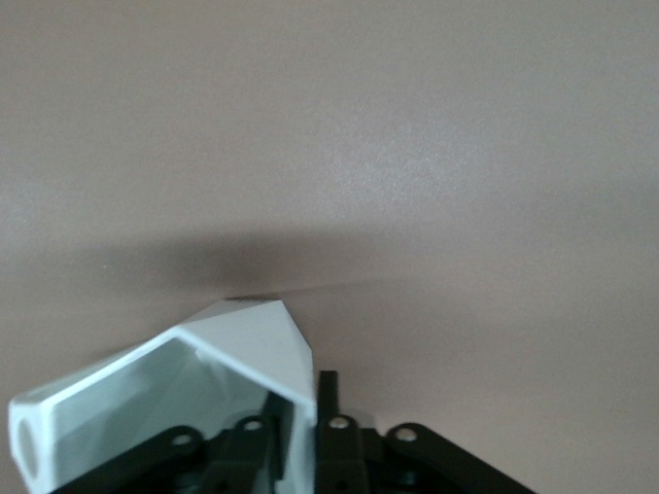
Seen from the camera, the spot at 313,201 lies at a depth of 18.8 cm.
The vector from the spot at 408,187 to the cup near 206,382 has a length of 13.1 cm.
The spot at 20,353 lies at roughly 19.1 cm from the camera.
